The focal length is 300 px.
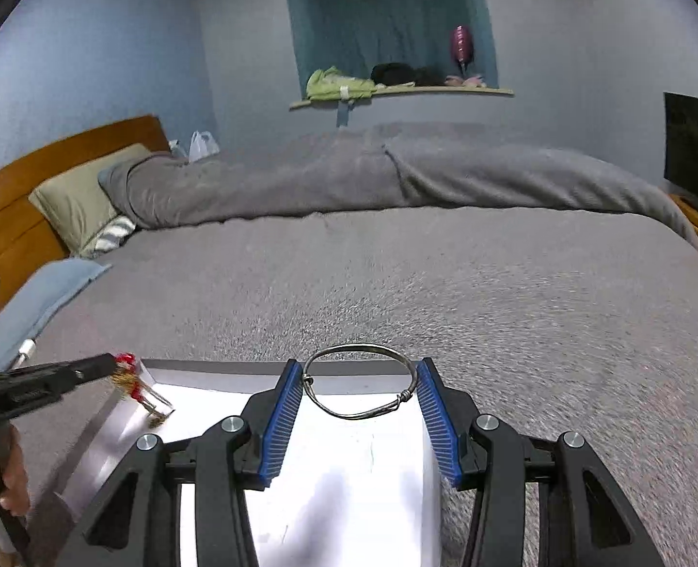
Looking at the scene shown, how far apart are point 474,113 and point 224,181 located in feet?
5.923

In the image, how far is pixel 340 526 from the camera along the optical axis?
0.442ft

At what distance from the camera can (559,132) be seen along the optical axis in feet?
5.238

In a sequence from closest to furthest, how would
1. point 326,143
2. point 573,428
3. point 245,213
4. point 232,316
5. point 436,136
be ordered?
point 573,428, point 232,316, point 245,213, point 436,136, point 326,143

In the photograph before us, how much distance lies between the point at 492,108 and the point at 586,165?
161.4cm

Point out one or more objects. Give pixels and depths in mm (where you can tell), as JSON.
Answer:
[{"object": "olive pillow", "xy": [80, 205]}, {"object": "thin silver bangle", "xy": [359, 387]}, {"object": "wooden headboard", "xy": [46, 171]}, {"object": "rumpled grey duvet", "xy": [385, 176], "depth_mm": 599}, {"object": "shelf", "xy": [400, 91], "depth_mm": 1753}]

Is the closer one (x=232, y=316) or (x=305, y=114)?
(x=232, y=316)

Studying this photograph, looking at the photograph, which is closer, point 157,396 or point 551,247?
point 157,396

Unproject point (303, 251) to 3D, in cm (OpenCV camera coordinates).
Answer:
(-7.5, -5.4, 49.2)

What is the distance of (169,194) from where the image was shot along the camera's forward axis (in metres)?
0.843

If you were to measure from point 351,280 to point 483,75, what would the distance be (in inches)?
85.06

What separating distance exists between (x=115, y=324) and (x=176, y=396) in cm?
27.1

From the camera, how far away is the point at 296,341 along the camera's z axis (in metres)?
0.301

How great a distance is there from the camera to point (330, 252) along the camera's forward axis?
0.471 metres

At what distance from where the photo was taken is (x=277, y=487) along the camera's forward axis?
0.539ft

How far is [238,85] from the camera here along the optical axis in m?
1.845

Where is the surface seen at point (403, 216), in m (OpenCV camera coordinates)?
(0.103, -0.128, 0.553)

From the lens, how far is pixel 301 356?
27.9 cm
